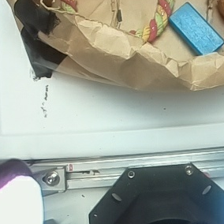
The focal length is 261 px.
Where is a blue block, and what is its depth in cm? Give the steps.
Position in the image: (196, 28)
Opposite edges: (185, 41), (206, 21)
Span in the image = sqrt((206 - 185)^2 + (41 - 21)^2) = 29 px
Actual span ≈ 3.1 cm
Distance = focal length * actual span / span in the image = 261 * 3.1 / 29 = 27.9 cm
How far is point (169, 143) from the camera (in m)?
0.293
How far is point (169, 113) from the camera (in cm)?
29.7
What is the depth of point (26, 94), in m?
0.301
